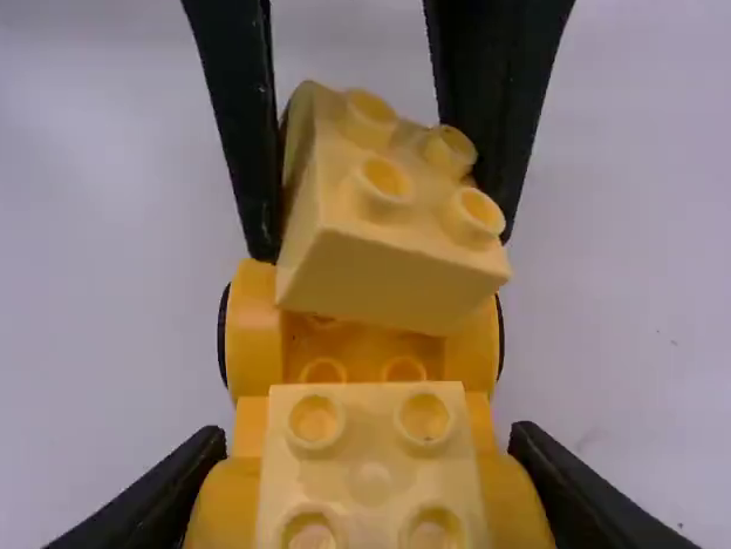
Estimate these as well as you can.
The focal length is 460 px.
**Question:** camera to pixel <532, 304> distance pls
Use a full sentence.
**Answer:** Pixel <532, 304> has a depth from the camera of 13.5 cm.

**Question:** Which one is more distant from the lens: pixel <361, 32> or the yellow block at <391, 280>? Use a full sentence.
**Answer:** In this photo, of pixel <361, 32> and the yellow block at <391, 280>, the more distant one is pixel <361, 32>.

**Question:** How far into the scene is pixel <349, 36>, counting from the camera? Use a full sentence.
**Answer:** Along the camera's viewing axis, pixel <349, 36> is 23.7 cm out.

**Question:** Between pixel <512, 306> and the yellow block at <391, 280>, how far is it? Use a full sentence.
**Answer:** The Euclidean distance from the yellow block at <391, 280> to pixel <512, 306> measures 7.5 cm.

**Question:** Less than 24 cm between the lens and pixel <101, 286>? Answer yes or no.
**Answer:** Yes

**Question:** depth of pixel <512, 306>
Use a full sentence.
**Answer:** The range from the camera to pixel <512, 306> is 13.4 cm.

